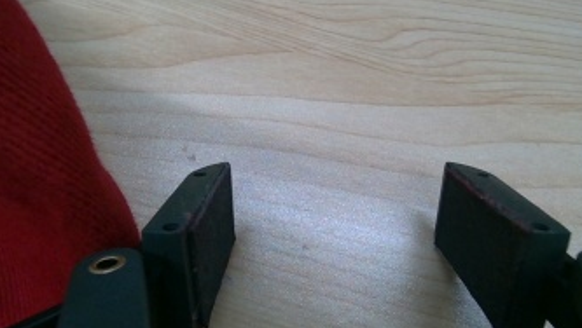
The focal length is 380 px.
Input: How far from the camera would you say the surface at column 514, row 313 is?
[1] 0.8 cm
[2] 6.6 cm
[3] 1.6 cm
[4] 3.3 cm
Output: 2
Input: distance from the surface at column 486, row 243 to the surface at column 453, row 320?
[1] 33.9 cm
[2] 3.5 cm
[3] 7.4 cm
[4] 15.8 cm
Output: 2
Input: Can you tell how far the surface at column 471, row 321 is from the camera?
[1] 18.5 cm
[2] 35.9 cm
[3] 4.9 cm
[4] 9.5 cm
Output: 4
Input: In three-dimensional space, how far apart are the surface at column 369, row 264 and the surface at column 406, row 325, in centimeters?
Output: 1.8 cm
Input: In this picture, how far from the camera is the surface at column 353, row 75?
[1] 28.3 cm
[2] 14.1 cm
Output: 2
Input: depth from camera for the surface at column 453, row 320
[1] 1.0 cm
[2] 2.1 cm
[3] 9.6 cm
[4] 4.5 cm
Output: 3
